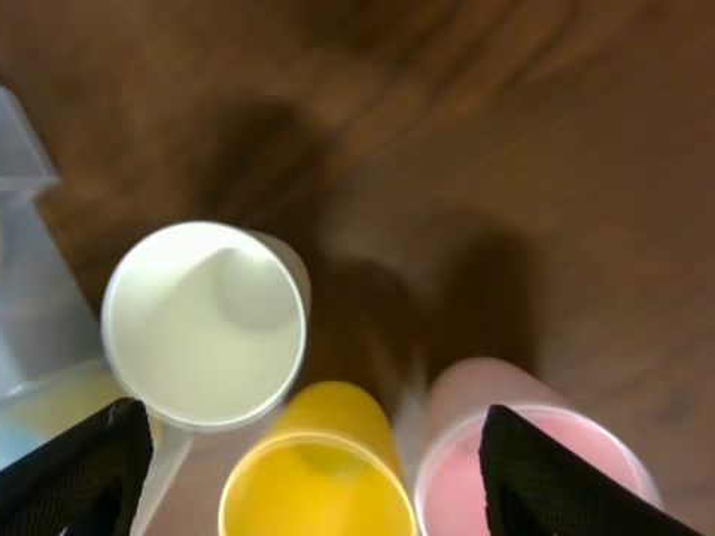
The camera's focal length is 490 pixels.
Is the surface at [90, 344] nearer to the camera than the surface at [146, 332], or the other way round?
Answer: surface at [146, 332]
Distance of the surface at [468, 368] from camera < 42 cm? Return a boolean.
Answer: true
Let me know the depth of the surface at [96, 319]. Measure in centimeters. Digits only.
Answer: 26.0
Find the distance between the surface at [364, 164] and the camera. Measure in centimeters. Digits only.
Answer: 24.2
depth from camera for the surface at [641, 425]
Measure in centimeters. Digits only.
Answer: 25.1
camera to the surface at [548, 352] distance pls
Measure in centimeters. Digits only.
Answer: 24.9
